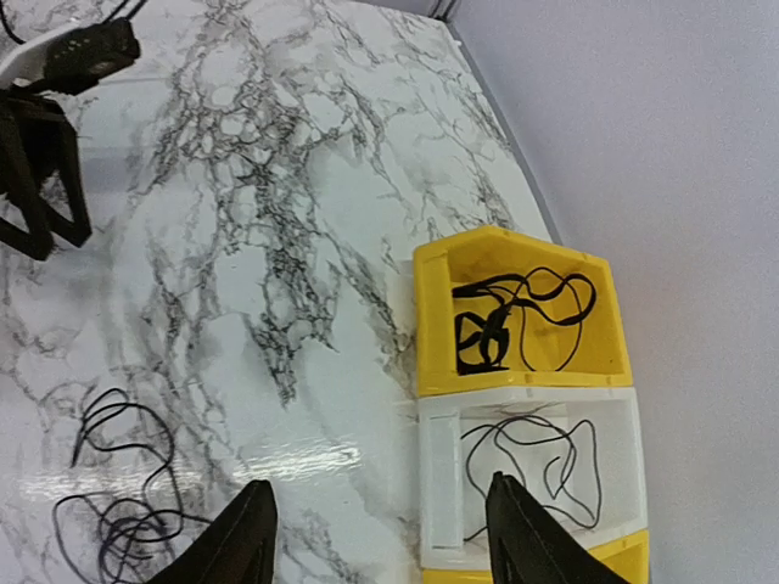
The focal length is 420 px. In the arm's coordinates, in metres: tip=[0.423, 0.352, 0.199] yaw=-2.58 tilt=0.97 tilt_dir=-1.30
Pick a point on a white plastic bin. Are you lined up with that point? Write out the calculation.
White plastic bin: at (453, 505)
Where the gripper would land if lowered straight down: (271, 485)
Gap right in the image ≈ 0.110 m
Gap up in the image ≈ -0.013 m
Image right, in the arm's axes = (cos(yaw), sin(yaw)) = (cos(-2.58), sin(-2.58)) = (-0.846, -0.533)
Image up, in the arm's axes = (-sin(yaw), cos(yaw)) = (0.533, -0.846)
Move = gap right × image right + gap up × image up = 0.110 × (-0.846, -0.533) + (-0.013) × (0.533, -0.846) = (-0.100, -0.048) m
Goal = tip + move = (0.423, 0.352) + (-0.100, -0.048) = (0.323, 0.304) m
Length of the move = √((-0.100)² + (-0.048)²) = 0.111 m
Lined up (within 0.02 m)? 0.111 ≥ 0.02, so no
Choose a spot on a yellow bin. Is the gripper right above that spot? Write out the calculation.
Yellow bin: at (480, 254)
Where the gripper would land if lowered straight down: (271, 485)
Gap right in the image ≈ 0.142 m
Gap up in the image ≈ 0.173 m
Image right, in the arm's axes = (cos(yaw), sin(yaw)) = (cos(-2.58), sin(-2.58)) = (-0.846, -0.533)
Image up, in the arm's axes = (-sin(yaw), cos(yaw)) = (0.533, -0.846)
Move = gap right × image right + gap up × image up = 0.142 × (-0.846, -0.533) + 0.173 × (0.533, -0.846) = (-0.028, -0.222) m
Goal = tip + move = (0.423, 0.352) + (-0.028, -0.222) = (0.395, 0.130) m
Length of the move = √((-0.028)² + (-0.222)²) = 0.224 m
Lined up (within 0.02 m)? 0.224 ≥ 0.02, so no
